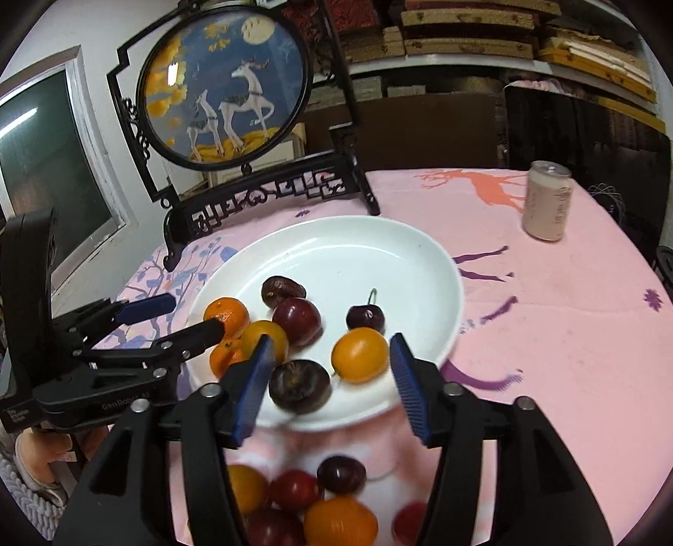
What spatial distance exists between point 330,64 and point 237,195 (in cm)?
27.7

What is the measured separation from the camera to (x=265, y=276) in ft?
0.984

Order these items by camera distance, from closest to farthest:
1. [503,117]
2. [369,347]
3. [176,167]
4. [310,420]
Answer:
[310,420] < [369,347] < [503,117] < [176,167]

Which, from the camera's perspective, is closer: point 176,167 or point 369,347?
point 369,347

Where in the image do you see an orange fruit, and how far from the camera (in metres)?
[359,354], 0.161 metres

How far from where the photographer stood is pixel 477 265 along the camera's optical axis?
24.5 cm

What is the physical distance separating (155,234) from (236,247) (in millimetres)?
1071

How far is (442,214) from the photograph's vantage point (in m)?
0.341

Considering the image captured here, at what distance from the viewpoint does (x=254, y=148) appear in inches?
14.82

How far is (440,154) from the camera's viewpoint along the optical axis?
0.909m

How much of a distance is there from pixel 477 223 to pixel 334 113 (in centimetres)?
93.1

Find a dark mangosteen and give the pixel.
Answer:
(299, 385)

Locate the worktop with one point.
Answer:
(570, 336)

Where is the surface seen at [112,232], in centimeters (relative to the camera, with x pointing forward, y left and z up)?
(94.5, 113.8, 20.6)

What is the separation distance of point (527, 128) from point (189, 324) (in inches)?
42.57

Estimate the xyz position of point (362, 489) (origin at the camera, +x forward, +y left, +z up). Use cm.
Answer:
(11.9, -1.7, -13.3)

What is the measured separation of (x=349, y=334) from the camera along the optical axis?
6.75 inches

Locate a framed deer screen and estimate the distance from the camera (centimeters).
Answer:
(227, 95), 31.5 centimeters

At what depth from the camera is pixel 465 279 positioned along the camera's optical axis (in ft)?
0.770

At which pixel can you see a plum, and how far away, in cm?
(297, 321), 19.7 cm

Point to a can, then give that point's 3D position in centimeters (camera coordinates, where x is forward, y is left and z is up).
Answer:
(547, 201), at (21.8, -24.2, 8.3)

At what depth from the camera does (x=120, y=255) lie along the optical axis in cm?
95.3

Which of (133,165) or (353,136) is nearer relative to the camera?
(353,136)
